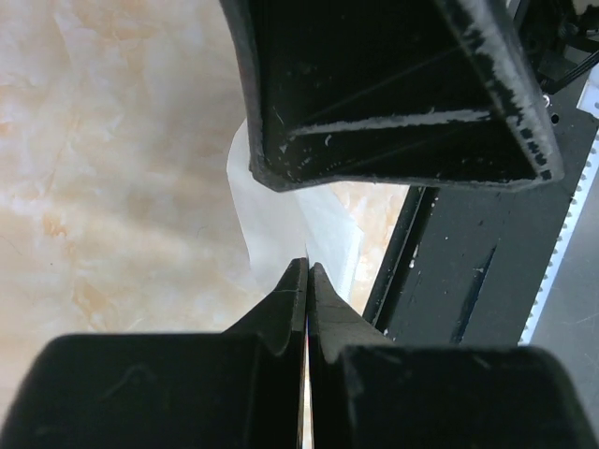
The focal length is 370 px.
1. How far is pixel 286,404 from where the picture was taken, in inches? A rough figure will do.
About 2 in.
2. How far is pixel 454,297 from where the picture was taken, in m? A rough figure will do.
It's roughly 0.28 m from the lens.
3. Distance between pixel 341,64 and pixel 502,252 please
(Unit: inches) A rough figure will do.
Best guess: 10 in.
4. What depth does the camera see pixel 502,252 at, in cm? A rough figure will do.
Close to 28 cm.
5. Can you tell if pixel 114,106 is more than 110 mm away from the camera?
Yes.
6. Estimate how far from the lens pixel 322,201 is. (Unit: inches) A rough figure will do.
It's roughly 10 in from the lens.
